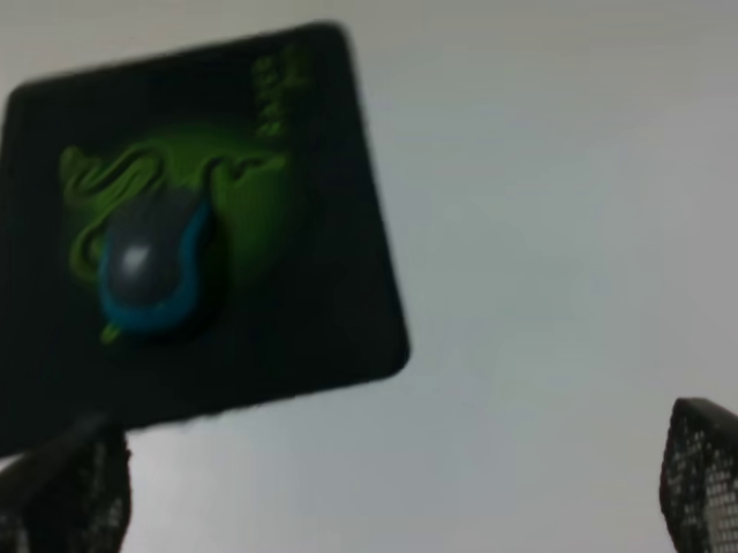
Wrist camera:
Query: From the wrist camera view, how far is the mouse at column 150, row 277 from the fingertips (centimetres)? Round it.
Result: About 28cm from the mouse at column 150, row 277.
